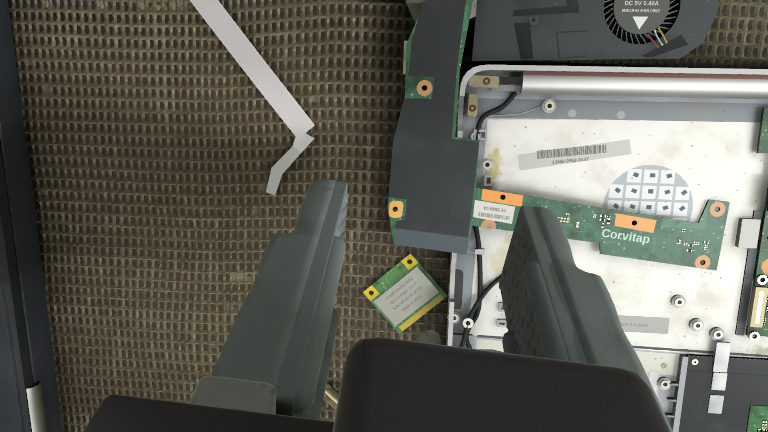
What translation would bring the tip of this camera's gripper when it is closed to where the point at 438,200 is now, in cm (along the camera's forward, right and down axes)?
(7.2, 1.1, -1.2)

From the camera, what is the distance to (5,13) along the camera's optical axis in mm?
246

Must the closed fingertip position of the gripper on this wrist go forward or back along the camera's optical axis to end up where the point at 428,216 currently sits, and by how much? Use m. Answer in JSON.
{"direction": "forward", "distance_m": 0.073}

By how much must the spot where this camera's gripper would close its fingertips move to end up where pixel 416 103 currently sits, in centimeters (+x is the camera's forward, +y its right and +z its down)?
(6.5, 0.1, -5.2)

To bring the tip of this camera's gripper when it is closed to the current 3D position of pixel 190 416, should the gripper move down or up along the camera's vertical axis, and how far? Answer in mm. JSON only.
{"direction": "down", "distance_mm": 21}

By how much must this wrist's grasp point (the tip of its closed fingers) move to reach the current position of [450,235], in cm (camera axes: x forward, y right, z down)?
(7.4, 1.6, 0.3)

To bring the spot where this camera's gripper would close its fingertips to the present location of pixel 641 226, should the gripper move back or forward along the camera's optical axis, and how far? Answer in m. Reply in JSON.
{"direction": "forward", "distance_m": 0.071}

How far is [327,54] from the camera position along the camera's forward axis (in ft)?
0.791

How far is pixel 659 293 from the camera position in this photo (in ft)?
0.777

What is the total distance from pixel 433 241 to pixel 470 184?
29 mm

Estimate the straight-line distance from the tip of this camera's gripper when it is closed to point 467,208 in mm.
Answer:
76

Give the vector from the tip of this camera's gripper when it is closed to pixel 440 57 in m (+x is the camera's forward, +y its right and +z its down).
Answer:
(0.062, 0.010, -0.070)

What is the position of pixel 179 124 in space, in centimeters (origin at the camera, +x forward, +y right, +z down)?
(25.2, -9.5, -4.3)

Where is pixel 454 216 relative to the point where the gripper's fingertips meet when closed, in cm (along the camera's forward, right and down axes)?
(7.3, 1.8, -0.5)

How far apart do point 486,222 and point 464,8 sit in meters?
0.088

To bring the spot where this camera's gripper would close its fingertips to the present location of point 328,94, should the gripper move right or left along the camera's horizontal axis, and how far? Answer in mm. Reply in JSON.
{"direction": "left", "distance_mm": 37}

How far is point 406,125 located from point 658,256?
0.121 meters

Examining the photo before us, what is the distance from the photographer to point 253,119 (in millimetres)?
249

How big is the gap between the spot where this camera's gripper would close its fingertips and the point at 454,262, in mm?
81

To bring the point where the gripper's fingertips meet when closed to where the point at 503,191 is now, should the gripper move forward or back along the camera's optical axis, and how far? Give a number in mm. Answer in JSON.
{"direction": "forward", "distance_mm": 77}
